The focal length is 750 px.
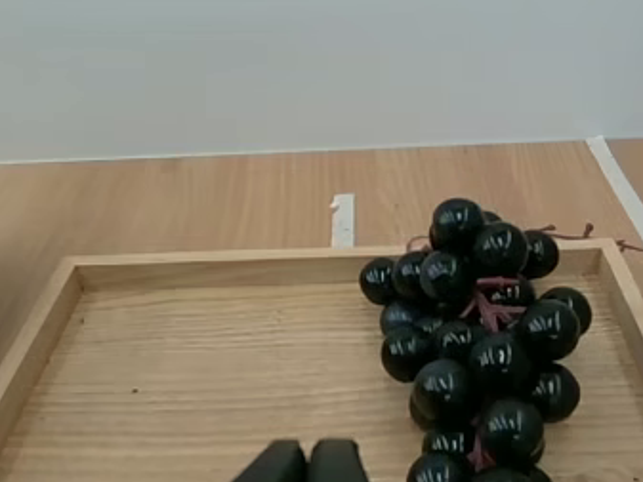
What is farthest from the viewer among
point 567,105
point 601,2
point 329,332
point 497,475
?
point 567,105

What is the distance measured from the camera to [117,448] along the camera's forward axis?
0.279m

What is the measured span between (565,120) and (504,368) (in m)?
0.277

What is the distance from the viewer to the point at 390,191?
43.7cm

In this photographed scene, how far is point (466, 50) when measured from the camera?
445 millimetres

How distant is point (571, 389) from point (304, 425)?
0.100 m

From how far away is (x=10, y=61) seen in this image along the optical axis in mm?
465

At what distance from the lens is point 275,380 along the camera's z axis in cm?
30.1

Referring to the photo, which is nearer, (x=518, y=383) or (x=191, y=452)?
(x=518, y=383)

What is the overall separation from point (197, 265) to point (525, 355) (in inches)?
6.66

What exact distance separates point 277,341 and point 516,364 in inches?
4.59

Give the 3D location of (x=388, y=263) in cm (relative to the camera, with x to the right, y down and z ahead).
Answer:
(2.9, 1.0, 31.7)

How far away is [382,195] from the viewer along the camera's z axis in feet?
1.422

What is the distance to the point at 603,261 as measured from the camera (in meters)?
0.332

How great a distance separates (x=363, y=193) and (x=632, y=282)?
17.2cm

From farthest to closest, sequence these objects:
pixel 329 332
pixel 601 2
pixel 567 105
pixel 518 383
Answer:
pixel 567 105 > pixel 601 2 > pixel 329 332 > pixel 518 383

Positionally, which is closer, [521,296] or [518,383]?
[518,383]

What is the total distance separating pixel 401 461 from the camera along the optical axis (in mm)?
260

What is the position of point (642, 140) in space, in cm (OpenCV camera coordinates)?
(20.9, -6.6, 46.9)

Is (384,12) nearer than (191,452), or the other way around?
(191,452)

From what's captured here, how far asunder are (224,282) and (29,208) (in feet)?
0.539

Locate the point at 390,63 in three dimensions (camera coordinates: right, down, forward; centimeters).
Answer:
(4.2, -10.7, 45.2)

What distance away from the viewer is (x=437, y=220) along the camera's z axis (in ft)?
0.934
